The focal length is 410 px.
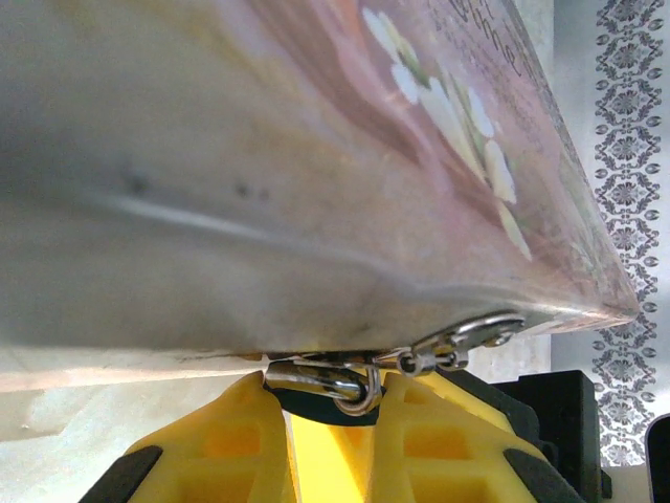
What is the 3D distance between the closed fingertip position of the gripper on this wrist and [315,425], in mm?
14

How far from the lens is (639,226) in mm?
533

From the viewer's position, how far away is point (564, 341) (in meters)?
0.60

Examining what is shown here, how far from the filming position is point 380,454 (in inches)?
2.48

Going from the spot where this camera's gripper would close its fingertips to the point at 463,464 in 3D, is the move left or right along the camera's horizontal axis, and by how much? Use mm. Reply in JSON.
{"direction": "right", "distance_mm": 19}

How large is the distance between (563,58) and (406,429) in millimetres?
678

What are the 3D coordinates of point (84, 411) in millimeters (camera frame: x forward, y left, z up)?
(141, 85, -54)

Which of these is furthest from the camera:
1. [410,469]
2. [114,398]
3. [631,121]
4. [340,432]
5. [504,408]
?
[631,121]

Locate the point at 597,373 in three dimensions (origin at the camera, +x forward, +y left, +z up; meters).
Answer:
(0.572, -0.378, -0.166)

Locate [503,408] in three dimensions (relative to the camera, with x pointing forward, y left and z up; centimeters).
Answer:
(12.3, -5.3, -4.6)

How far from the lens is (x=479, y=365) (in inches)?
14.95

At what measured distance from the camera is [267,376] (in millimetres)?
86

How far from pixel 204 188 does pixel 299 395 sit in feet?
0.18

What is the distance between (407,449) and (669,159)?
2.045 feet

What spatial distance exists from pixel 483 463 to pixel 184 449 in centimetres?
4.5

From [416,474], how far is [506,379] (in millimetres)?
424

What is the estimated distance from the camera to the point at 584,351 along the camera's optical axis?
58.0cm

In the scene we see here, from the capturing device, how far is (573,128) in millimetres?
578

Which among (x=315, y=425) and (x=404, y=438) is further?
(x=315, y=425)

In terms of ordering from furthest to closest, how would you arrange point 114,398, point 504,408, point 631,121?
point 631,121 → point 114,398 → point 504,408

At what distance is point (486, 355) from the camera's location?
0.39 metres

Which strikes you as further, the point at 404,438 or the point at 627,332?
the point at 627,332

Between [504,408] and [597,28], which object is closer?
[504,408]

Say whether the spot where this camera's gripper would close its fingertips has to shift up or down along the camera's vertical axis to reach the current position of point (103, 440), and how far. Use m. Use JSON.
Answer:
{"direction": "down", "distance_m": 0.032}

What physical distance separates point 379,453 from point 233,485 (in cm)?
2.2

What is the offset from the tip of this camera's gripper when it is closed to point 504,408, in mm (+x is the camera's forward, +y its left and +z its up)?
(29, -52, -12)

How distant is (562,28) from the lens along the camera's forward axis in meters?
0.58
